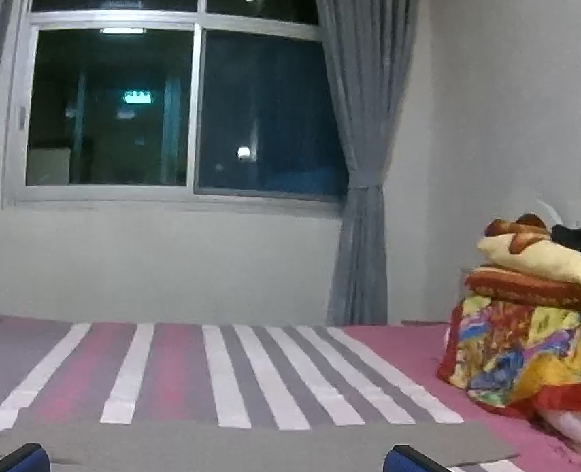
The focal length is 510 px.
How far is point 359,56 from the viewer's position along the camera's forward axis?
2.46 m

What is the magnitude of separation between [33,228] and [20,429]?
1519 millimetres

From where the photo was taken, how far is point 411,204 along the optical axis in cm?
260.2

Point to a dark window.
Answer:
[178, 68]

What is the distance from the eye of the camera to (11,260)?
2.00m

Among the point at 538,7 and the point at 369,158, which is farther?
the point at 369,158

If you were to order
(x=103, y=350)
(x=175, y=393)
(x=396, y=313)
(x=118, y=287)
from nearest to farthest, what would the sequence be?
(x=175, y=393) < (x=103, y=350) < (x=118, y=287) < (x=396, y=313)

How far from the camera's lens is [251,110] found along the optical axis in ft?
8.00

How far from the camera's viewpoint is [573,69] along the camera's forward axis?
1.61 m

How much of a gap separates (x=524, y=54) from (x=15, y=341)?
2.12 meters

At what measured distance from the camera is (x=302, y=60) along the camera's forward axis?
2514mm

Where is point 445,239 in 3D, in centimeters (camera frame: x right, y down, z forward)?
(76.7, -0.3, 245.7)

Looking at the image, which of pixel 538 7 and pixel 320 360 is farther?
pixel 538 7

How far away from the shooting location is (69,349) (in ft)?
3.96

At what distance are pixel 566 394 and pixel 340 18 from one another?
2.11 metres

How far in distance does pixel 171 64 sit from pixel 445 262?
1.63 m

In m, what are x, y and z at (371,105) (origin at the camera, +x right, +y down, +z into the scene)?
(0.414, -0.661, 2.487)

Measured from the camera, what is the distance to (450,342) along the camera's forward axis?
1324 mm
